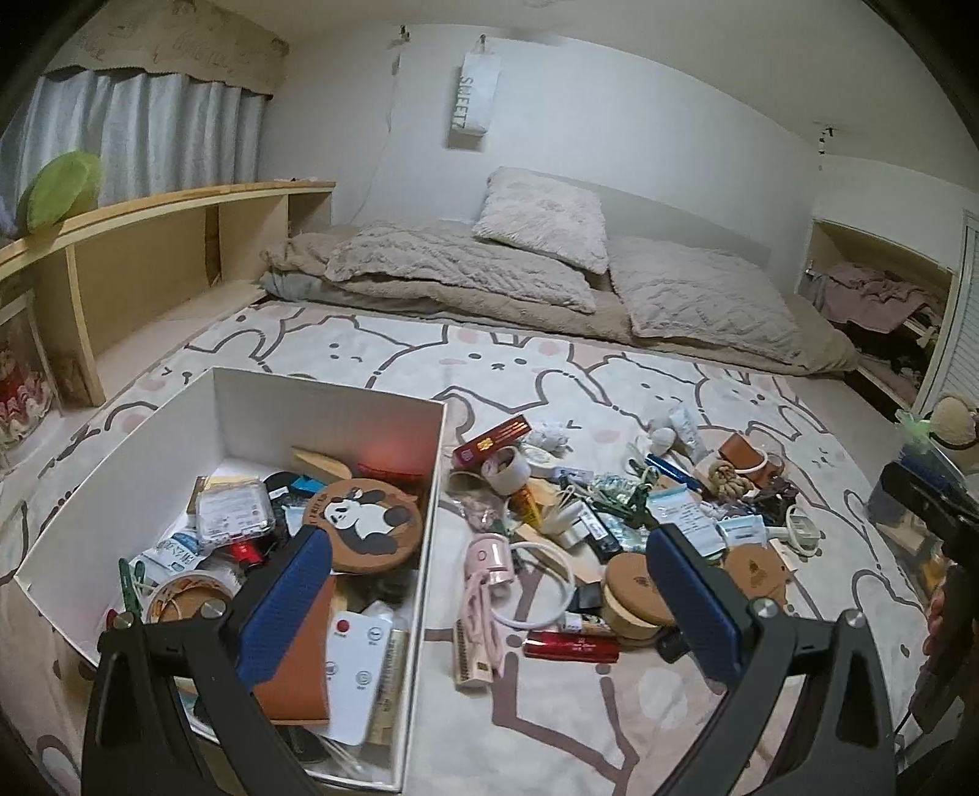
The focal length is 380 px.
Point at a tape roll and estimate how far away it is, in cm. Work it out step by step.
Location: (505, 471)
Edge pixels: (490, 484), (524, 457)
Size in the image = √((524 - 490)² + (484 - 457)²) = 43 px
True size ≈ 4.4 cm
Distance = focal length · true size / size in the image = 380 · 4.4 / 43 = 38.9 cm
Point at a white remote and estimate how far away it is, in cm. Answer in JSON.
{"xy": [358, 639], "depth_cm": 19.1}
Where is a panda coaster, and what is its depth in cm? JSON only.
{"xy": [372, 523], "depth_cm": 28.0}
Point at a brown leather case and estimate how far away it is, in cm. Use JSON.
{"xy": [294, 697], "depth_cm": 13.8}
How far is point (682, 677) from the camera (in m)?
0.23
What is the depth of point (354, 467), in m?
0.38
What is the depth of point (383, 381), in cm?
59.5
